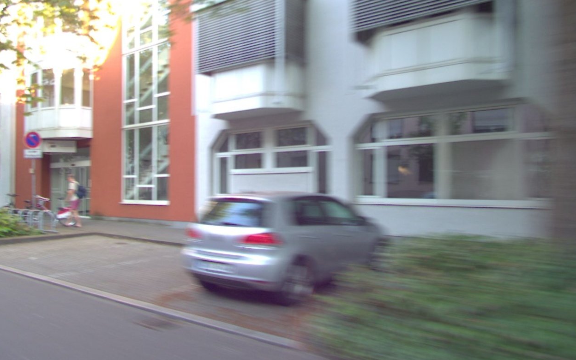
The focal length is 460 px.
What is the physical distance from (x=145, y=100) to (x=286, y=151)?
697cm

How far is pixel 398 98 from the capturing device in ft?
36.1

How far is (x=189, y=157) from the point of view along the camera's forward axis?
15.0 metres

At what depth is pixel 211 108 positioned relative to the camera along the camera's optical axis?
557 inches

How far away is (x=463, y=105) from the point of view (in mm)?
10568

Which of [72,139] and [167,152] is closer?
[167,152]

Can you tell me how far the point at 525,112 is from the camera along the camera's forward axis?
11959 mm

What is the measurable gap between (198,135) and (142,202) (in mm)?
3924

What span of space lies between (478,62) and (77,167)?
16.6 metres

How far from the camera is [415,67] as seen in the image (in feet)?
31.6

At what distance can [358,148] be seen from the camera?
11.8 m

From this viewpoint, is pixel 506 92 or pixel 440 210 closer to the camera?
pixel 506 92

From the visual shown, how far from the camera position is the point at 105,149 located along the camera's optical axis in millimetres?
17593

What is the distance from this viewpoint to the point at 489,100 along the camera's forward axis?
33.8 feet

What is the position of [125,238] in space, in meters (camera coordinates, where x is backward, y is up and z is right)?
(-12.67, -1.63, -4.63)

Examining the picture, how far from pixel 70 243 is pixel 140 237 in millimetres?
1964

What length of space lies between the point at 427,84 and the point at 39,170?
17.8 m

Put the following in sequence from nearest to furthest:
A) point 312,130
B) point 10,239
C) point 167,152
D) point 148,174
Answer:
1. point 10,239
2. point 312,130
3. point 167,152
4. point 148,174

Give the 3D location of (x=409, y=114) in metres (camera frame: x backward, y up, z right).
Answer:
(-11.20, 1.48, 2.77)

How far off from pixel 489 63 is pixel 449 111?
174 cm

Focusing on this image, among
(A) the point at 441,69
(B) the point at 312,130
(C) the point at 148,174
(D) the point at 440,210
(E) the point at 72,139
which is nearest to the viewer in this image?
(A) the point at 441,69

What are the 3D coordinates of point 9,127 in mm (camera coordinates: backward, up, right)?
(-21750, 2609, -14144)
